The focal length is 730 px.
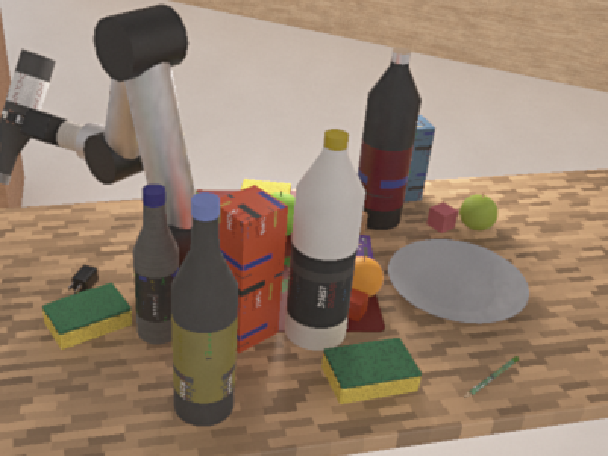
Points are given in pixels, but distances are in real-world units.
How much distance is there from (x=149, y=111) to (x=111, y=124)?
5.90 inches

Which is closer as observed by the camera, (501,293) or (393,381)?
(393,381)

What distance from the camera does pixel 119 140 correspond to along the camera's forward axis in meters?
1.099

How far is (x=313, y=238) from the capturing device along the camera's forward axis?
925mm

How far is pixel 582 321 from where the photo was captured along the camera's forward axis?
1.129 meters

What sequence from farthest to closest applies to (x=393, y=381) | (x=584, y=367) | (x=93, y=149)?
(x=93, y=149) > (x=584, y=367) > (x=393, y=381)

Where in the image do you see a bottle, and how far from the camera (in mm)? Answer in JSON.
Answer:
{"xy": [388, 141], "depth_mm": 1204}

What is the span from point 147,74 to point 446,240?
0.587 m

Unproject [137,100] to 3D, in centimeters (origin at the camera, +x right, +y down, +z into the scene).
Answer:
(-22.0, -16.8, 95.3)

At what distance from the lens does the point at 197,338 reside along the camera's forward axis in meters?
0.815

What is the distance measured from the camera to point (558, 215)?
1.393 m

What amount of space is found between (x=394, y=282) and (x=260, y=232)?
1.013 ft

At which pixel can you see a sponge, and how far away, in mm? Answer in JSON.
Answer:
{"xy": [370, 370], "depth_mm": 953}

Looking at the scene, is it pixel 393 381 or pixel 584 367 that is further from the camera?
pixel 584 367

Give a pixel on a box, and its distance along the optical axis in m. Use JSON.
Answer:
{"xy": [255, 259], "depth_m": 0.934}

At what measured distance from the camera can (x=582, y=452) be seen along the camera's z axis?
1863mm

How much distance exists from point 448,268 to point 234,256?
43.1 centimetres

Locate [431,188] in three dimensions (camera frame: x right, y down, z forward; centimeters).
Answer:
(24.8, -7.7, 144.5)

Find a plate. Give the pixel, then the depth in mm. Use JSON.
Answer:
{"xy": [458, 281], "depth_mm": 1185}

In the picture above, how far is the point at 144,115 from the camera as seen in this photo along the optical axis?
0.958 m

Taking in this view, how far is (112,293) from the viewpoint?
1.042m
